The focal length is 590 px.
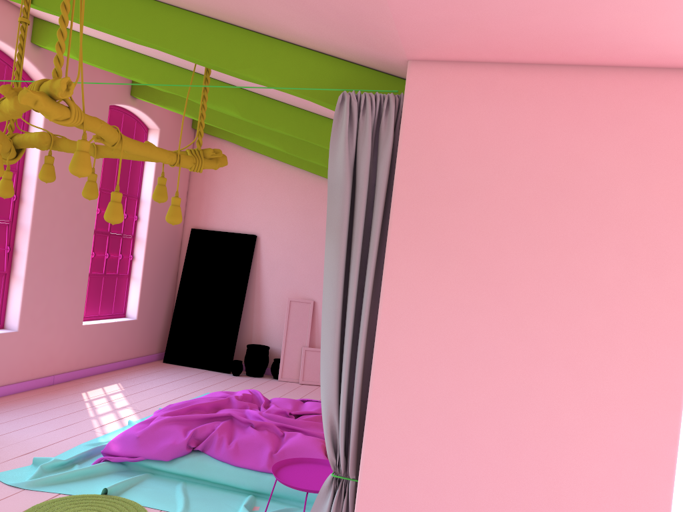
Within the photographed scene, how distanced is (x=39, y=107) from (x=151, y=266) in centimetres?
683

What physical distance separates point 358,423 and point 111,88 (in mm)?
6387

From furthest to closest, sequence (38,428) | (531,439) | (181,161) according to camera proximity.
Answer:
(38,428) > (181,161) > (531,439)

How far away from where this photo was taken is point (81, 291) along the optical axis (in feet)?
24.9

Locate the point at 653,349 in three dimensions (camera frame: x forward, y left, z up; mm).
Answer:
(2669, -1410, -389)

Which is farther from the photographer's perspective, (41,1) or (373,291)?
(41,1)

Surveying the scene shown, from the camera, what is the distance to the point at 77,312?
24.8ft

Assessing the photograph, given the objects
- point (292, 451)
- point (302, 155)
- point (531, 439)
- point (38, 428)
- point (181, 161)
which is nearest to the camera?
point (531, 439)

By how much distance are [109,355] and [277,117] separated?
4.64m

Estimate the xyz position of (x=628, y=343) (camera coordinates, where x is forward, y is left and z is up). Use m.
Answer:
(2.69, -1.31, -0.37)

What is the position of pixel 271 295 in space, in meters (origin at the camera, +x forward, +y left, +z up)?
(9.49, 1.12, -0.52)

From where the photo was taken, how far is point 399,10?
2.43m

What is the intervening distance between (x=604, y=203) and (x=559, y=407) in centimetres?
97

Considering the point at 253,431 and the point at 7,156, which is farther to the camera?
the point at 253,431

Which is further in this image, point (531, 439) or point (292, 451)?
point (292, 451)

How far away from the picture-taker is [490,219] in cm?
286

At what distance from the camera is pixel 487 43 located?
266cm

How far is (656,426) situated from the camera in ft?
8.71

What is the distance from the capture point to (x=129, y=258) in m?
8.89

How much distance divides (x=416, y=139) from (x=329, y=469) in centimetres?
245

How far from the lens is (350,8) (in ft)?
8.50

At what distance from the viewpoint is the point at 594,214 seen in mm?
2747

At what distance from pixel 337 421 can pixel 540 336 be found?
1121mm
